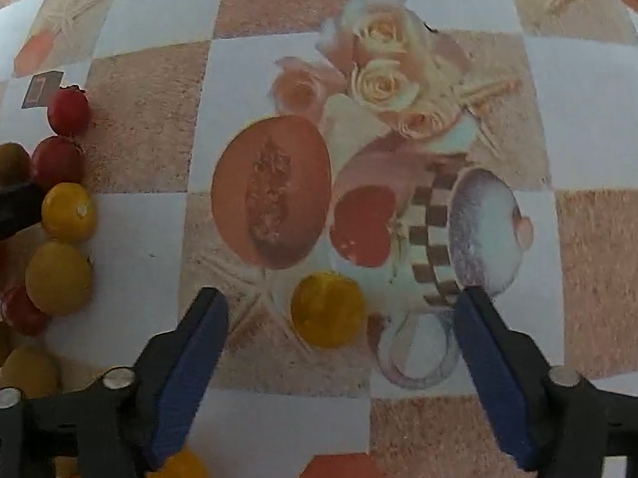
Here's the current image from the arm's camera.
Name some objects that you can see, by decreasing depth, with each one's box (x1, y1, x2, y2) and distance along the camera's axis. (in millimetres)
red cherry tomato: [47, 86, 91, 136]; 141 mm
red cherry tomato: [31, 135, 84, 191]; 133 mm
orange fruit: [41, 182, 97, 243]; 126 mm
red cherry tomato: [1, 284, 50, 337]; 116 mm
orange fruit: [24, 240, 93, 316]; 115 mm

